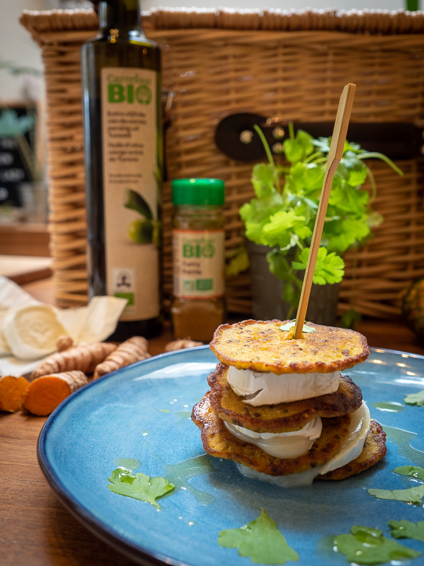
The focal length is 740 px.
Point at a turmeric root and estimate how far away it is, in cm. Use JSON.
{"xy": [75, 359], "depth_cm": 43.6}
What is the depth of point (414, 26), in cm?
51.5
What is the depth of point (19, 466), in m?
0.328
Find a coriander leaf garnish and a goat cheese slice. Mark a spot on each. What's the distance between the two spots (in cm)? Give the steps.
Coriander leaf garnish: at (138, 485), depth ≈ 28.8 cm
Goat cheese slice: at (280, 386), depth ≈ 30.5 cm
Gap across the image ≈ 6.7 cm
Depth gap = 30.5 - 28.8 = 1.7 cm
Straight-line distance = √(gap across the image² + depth gap²) = √(6.7² + 1.7²) = 6.9 cm
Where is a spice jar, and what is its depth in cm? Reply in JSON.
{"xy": [198, 257], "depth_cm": 48.4}
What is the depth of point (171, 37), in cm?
52.1
